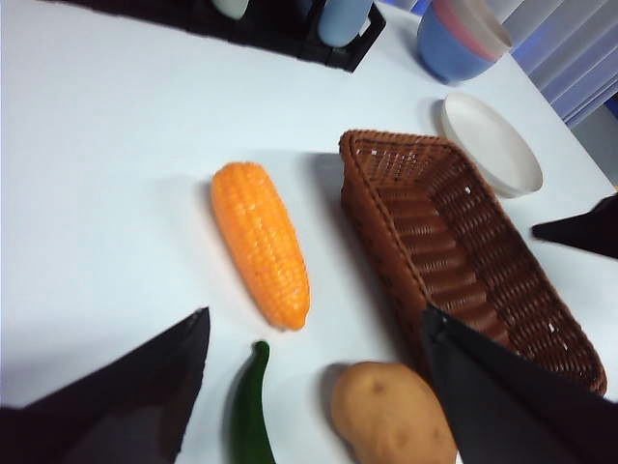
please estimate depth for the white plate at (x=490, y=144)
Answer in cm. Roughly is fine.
~71 centimeters

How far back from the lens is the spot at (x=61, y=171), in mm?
~318 millimeters

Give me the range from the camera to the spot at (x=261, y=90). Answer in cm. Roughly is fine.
~50 centimeters

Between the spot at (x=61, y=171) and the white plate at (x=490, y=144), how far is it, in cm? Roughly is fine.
~62 centimeters

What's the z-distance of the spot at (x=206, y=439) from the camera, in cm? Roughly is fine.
~27 centimeters

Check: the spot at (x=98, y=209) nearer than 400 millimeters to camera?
Yes

